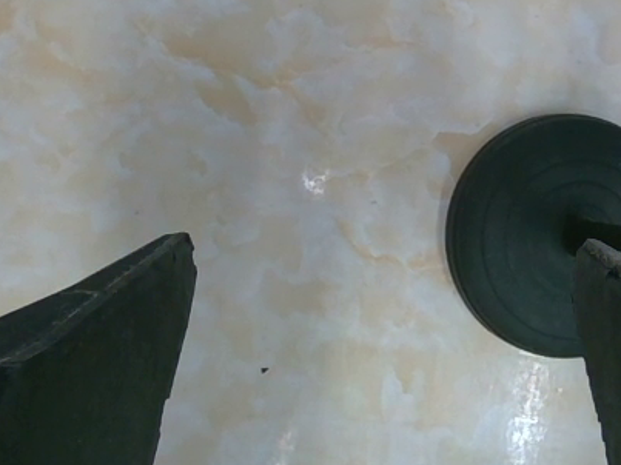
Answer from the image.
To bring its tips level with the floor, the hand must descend 14.4 cm.
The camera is 29.1 cm above the floor.
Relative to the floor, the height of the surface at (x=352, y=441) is 0.0 cm.
